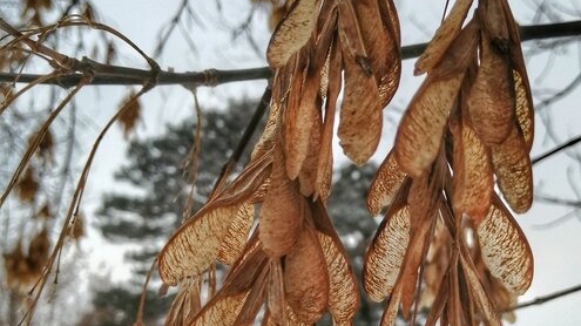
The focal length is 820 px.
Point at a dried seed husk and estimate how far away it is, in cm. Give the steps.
Location: (329, 120)
Edges: (323, 201), (336, 36)
Size in pixels = √((336 − 323)² + (201 − 36)²) = 166 px
Actual size ≈ 3.8 cm
Distance from the camera = focal length × actual size ÷ size in pixels = 820 × 3.8 ÷ 166 = 18.8 cm
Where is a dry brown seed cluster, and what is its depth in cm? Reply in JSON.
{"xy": [292, 183], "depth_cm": 18.9}
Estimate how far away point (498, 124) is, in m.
0.18
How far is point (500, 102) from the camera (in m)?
0.18
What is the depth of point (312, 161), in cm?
18.9
